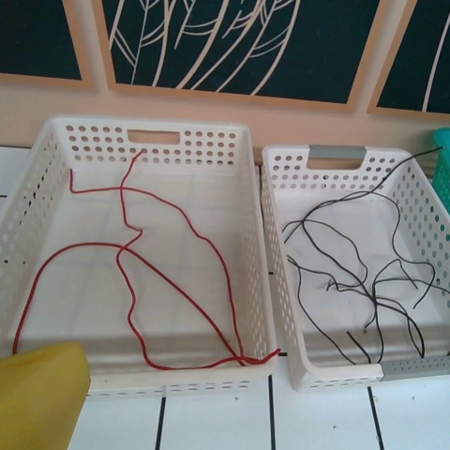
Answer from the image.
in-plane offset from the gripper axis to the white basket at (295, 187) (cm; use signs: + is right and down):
[3.9, 11.0]
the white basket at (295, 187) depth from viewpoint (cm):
52.1
